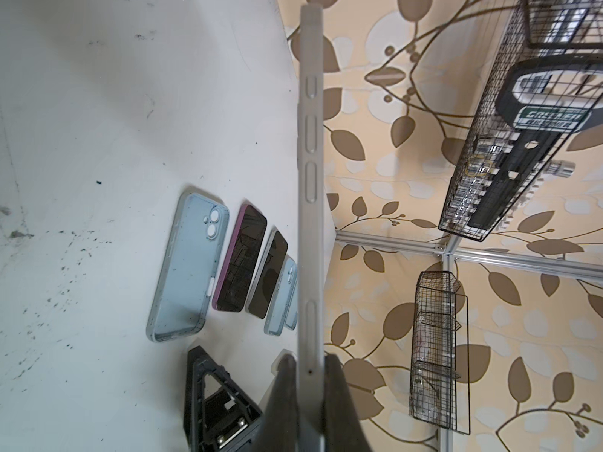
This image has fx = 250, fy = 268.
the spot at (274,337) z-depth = 0.546 m
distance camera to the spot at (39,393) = 0.183 m
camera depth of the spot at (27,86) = 0.161 m
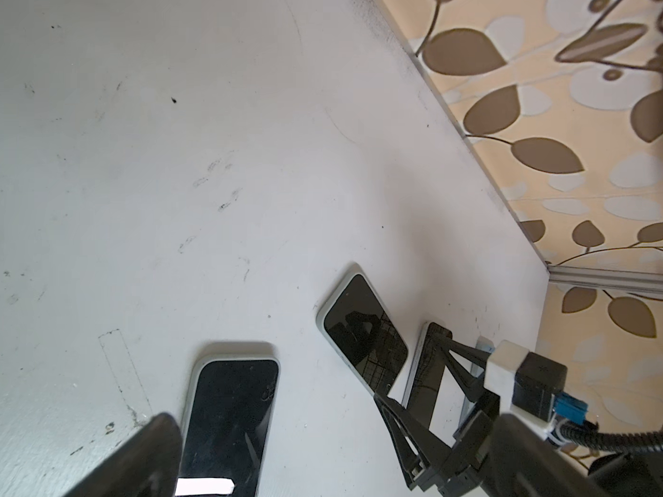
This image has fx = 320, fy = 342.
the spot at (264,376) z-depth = 0.274 m
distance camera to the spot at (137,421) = 0.224 m
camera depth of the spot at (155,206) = 0.227 m
